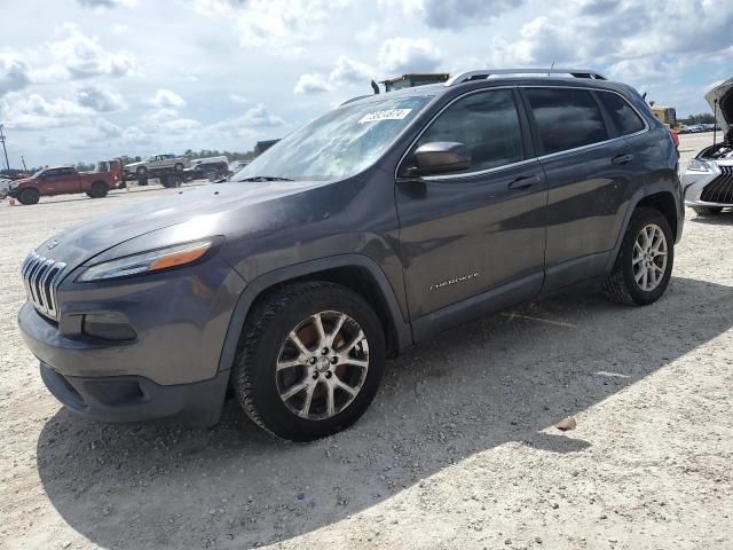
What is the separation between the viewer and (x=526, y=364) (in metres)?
3.75

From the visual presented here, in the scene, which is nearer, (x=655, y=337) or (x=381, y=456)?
(x=381, y=456)

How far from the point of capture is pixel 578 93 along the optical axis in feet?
14.1

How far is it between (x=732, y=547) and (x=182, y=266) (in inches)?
90.5

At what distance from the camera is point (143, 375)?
2.51m

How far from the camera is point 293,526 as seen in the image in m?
2.36

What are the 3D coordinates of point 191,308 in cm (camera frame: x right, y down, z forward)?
(-73, 14, 250)

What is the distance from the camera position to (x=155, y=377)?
2.52 meters

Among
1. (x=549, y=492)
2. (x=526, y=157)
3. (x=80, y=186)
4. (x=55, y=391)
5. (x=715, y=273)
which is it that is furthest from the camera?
(x=80, y=186)

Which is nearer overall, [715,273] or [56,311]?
[56,311]

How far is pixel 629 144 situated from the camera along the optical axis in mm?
4414

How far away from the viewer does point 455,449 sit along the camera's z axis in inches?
111

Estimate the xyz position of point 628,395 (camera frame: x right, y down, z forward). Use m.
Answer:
(1.42, 0.66, 3.24)

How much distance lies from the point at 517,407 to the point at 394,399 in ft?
2.22

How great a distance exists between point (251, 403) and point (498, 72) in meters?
2.63

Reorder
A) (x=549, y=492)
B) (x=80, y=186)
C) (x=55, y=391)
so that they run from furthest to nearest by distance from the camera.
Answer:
(x=80, y=186)
(x=55, y=391)
(x=549, y=492)

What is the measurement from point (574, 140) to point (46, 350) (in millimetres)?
3458

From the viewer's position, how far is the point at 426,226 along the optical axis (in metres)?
3.20

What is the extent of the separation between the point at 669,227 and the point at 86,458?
4.47 meters

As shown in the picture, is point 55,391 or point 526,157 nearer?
point 55,391

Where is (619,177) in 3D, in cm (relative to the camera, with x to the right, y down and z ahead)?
(182, -70, 428)

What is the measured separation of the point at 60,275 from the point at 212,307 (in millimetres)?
732

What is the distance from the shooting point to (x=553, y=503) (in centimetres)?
237
